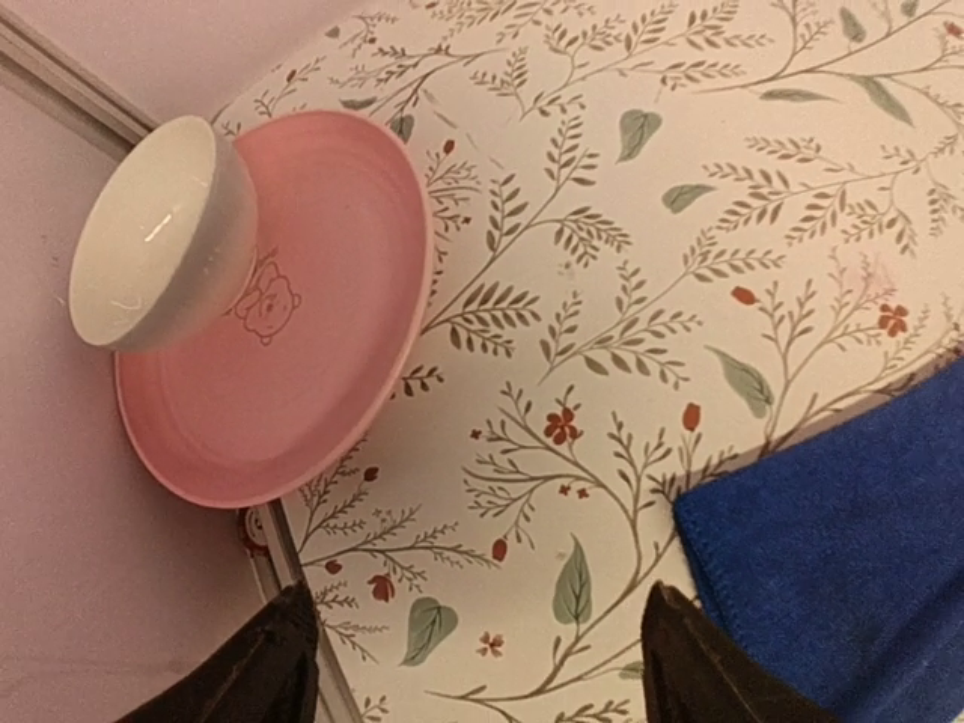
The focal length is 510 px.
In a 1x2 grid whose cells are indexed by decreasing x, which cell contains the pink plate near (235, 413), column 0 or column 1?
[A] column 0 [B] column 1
[B] column 1

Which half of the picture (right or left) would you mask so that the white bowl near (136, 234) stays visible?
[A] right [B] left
[A] right

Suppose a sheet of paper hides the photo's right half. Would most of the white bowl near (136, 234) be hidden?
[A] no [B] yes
[A] no

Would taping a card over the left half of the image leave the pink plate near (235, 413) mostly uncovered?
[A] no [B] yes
[A] no

